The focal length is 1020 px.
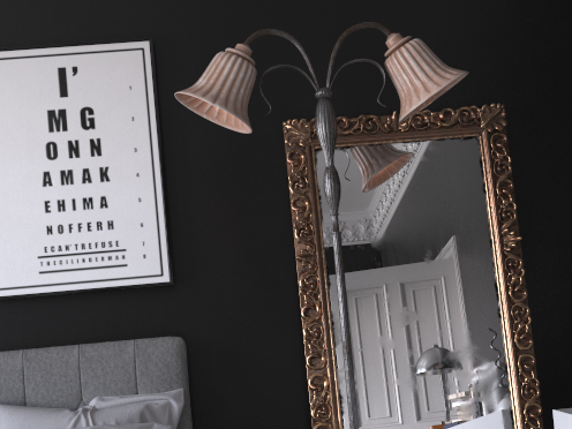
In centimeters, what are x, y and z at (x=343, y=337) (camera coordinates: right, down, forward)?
(21, 46, 378)

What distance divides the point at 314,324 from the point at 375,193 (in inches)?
25.0

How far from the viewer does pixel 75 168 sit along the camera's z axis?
4413 millimetres

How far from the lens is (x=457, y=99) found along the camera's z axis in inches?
181

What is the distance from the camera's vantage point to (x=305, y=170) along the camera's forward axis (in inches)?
176

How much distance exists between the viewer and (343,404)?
4.29 meters

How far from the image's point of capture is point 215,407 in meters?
4.38

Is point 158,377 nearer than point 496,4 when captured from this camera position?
Yes

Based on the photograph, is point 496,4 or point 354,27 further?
point 496,4

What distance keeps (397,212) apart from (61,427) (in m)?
1.67

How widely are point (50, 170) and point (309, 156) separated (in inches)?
43.9

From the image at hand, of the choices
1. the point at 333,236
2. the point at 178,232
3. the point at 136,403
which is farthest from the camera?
the point at 178,232

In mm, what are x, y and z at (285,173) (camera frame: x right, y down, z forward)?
(-2, -178, 4512)

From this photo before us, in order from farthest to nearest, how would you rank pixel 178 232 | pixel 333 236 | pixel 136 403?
pixel 178 232, pixel 136 403, pixel 333 236

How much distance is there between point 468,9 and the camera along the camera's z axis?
4.64 m

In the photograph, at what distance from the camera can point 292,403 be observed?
4404 millimetres

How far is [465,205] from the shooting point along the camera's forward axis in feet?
14.7

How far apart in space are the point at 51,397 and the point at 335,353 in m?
1.20

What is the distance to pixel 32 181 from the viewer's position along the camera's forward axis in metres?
4.40

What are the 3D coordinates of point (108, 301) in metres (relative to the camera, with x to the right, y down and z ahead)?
(-0.76, 0.38, 4.41)

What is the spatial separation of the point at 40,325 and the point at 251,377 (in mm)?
934

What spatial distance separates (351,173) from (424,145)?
351 millimetres

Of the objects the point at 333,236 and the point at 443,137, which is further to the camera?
the point at 443,137
